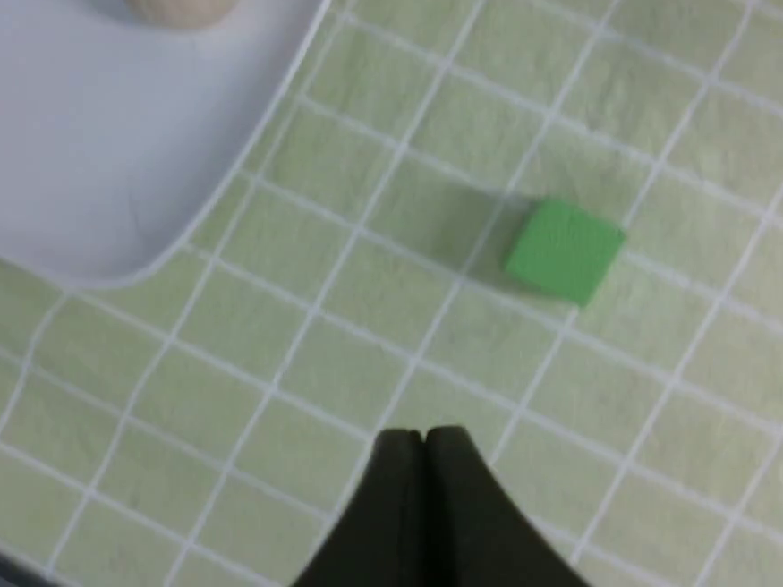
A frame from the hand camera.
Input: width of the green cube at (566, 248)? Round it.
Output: 3 centimeters
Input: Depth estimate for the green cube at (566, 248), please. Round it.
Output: 31 centimeters, roughly.
